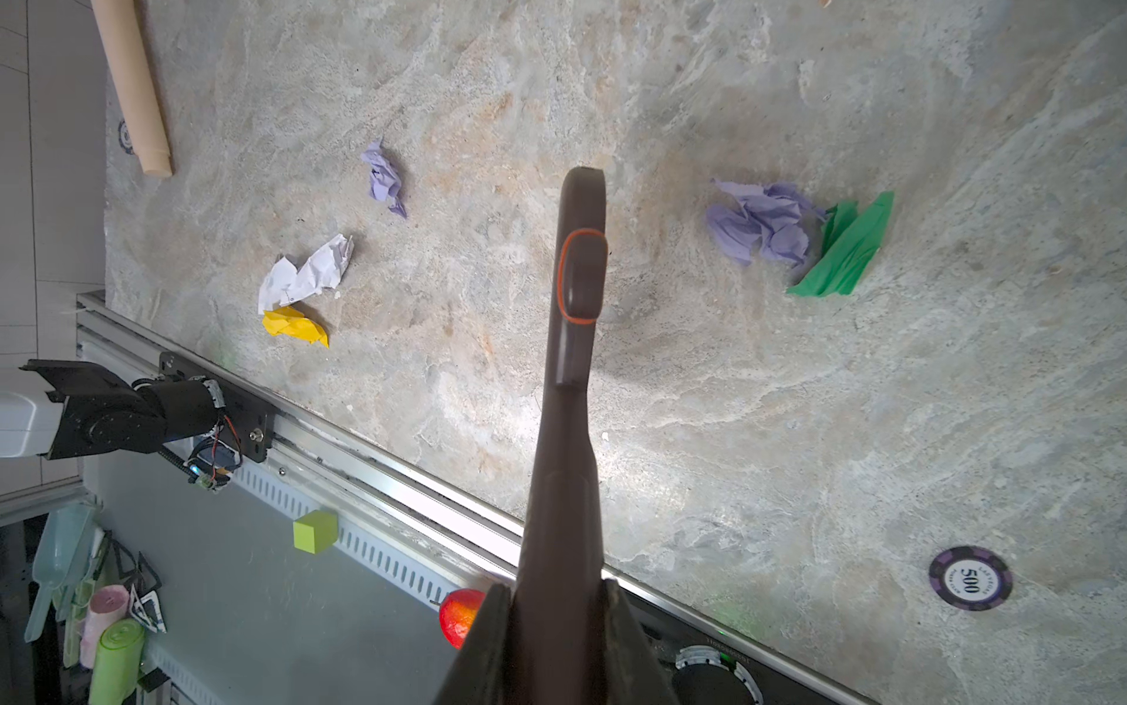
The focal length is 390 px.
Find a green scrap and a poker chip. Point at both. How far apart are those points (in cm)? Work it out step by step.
Green scrap: pixel (851, 236), depth ≈ 23.4 cm
Poker chip: pixel (972, 581), depth ≈ 25.3 cm
Offset in the image plane ≈ 22.0 cm
Depth offset = 25.3 − 23.4 = 1.9 cm
Distance = √(offset in the image plane² + depth offset²) = √(22.0² + 1.9²) = 22.1 cm
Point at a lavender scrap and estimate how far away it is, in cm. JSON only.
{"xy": [385, 180], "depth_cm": 35.0}
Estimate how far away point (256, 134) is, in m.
0.421
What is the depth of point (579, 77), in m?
0.300
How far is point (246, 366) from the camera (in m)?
0.474
